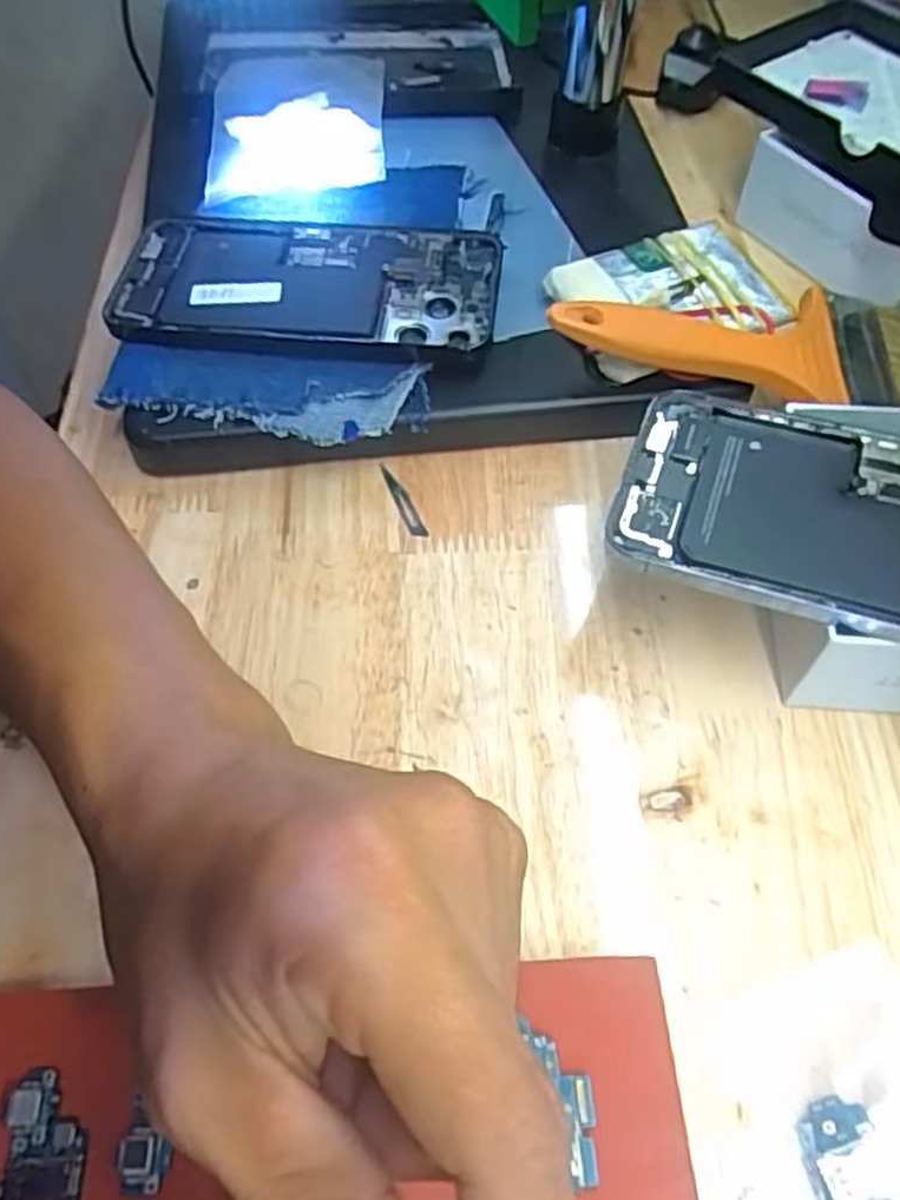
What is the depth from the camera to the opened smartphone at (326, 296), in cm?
35.4
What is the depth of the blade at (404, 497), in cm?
33.4
